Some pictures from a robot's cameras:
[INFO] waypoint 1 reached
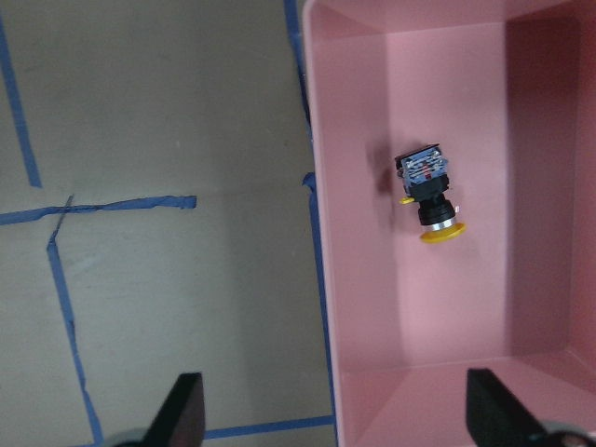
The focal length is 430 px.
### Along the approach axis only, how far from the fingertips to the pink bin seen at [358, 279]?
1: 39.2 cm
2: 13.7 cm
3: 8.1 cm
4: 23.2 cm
4

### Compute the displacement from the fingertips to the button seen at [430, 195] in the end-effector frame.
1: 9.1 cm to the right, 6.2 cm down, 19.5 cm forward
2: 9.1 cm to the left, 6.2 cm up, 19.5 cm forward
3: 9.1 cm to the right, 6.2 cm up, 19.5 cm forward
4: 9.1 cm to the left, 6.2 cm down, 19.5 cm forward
3

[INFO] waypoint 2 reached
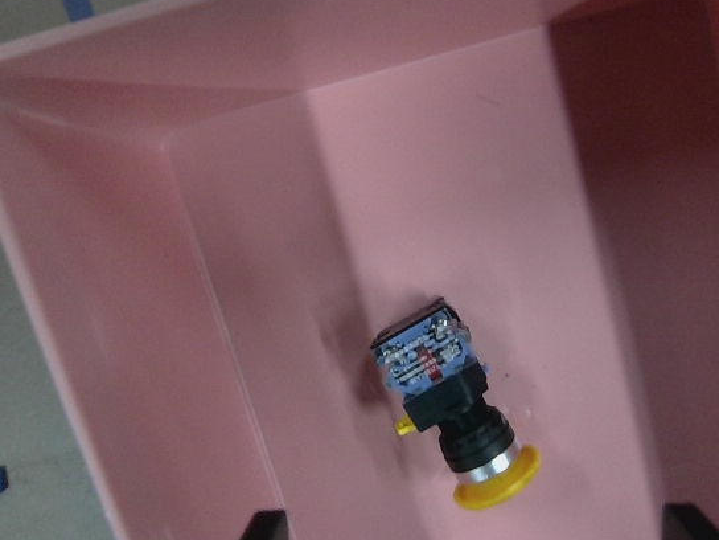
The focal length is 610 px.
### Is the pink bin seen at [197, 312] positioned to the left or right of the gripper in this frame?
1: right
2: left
2

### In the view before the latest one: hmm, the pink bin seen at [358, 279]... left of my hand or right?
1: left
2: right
2

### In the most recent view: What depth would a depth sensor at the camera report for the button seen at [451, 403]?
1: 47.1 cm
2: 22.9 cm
2

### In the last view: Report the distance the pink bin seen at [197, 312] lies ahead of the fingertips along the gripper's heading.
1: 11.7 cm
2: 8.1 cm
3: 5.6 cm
2

